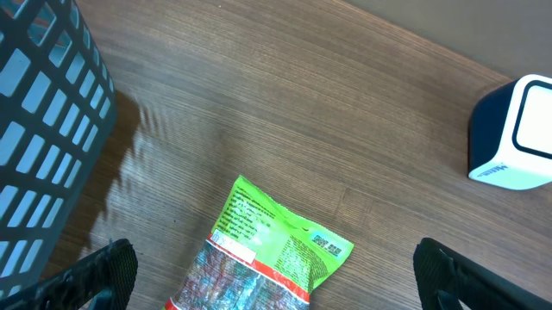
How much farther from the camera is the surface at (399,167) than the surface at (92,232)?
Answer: Approximately 7.7 cm.
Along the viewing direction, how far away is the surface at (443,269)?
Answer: Maybe 7.9 cm.
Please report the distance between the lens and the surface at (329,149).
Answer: 35.7 cm, roughly.
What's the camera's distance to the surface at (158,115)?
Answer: It's about 33.7 cm away.
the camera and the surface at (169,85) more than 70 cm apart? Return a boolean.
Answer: false
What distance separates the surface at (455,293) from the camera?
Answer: The camera is 7.5 cm from the surface at (455,293).
